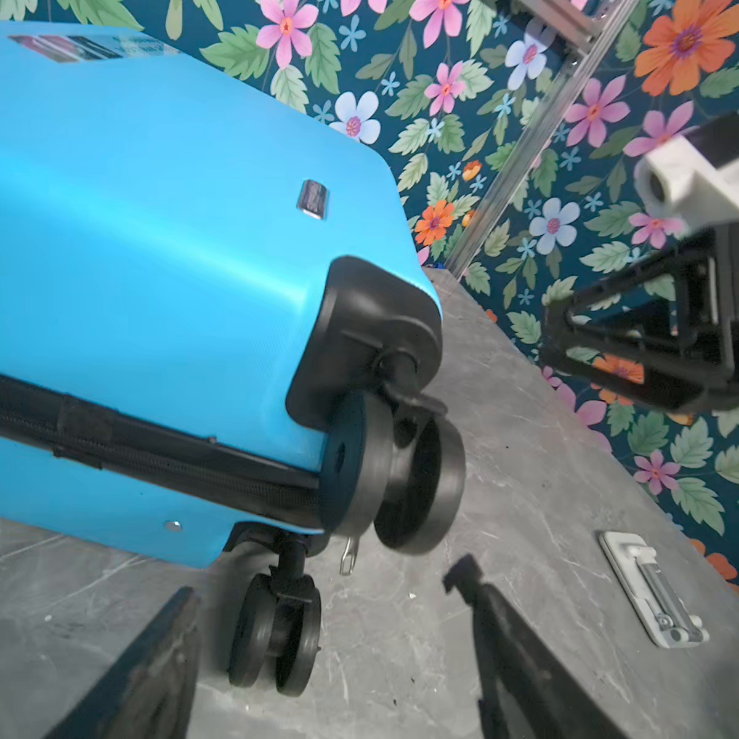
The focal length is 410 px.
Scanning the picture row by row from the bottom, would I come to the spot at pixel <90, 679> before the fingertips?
Yes
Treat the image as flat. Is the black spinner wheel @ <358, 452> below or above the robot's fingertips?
Above
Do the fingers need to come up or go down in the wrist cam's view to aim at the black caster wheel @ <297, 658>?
Down
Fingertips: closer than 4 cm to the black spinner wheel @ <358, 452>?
No
